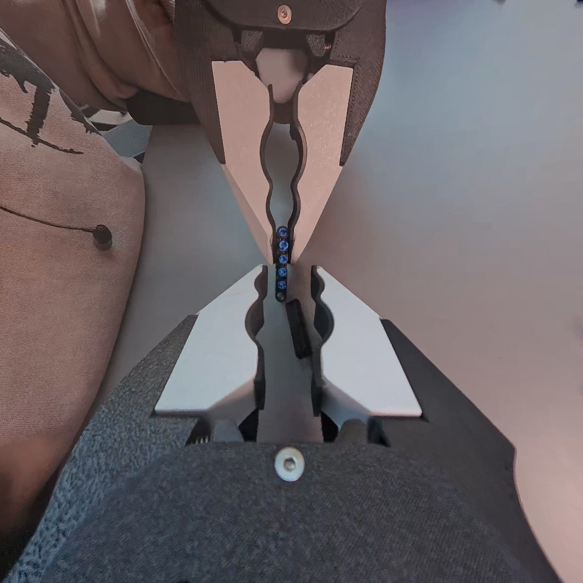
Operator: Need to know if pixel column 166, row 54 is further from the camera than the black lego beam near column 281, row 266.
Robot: yes
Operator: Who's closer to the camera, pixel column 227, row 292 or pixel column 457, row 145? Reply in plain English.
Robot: Pixel column 227, row 292 is the nearer one.
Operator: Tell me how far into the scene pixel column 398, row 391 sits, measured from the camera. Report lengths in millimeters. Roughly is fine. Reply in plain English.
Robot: Close to 68 mm.
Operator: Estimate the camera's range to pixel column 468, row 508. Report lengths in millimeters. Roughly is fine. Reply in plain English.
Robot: About 44 mm.
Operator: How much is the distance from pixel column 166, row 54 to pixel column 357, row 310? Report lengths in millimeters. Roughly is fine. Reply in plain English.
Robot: Close to 255 mm.
